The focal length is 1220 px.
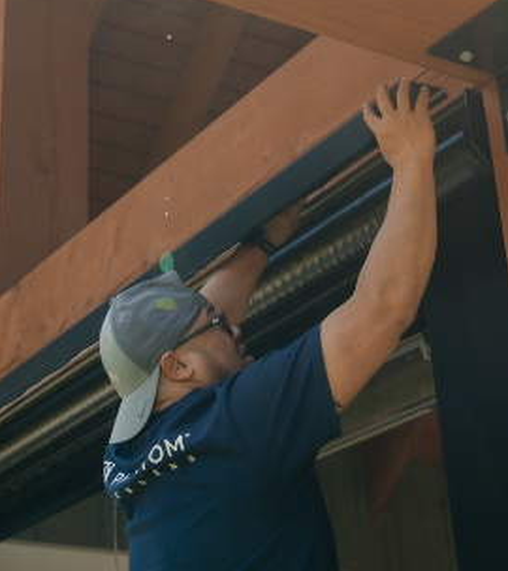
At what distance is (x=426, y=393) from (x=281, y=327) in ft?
0.87

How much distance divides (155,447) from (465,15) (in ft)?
2.16

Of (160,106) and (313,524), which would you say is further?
(160,106)

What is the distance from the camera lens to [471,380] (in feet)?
5.31

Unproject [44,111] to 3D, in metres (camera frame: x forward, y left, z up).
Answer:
(3.15, 0.55, 0.46)

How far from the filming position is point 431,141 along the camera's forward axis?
1.55 metres

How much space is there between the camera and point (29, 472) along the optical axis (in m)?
2.87

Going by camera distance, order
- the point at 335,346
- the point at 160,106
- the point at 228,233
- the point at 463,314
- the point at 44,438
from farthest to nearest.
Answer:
1. the point at 160,106
2. the point at 44,438
3. the point at 228,233
4. the point at 463,314
5. the point at 335,346

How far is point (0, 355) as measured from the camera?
285 centimetres

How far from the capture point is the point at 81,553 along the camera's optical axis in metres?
2.99

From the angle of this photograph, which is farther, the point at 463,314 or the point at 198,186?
the point at 198,186

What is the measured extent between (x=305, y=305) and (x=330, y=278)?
100mm

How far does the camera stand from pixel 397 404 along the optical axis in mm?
2161

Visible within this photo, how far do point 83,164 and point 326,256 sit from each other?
1451mm

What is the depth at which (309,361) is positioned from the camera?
4.65 feet

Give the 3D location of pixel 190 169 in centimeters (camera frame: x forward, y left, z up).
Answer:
(233, 12, 22)

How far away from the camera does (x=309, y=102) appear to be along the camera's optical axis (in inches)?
78.6

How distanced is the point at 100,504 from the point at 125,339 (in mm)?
1310

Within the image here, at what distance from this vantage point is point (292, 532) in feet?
4.91

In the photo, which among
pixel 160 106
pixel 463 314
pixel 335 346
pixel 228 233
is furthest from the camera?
pixel 160 106

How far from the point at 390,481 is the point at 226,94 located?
2.85 meters

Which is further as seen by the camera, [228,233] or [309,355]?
[228,233]

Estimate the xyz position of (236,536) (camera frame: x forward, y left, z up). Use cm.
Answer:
(148, 2, -30)
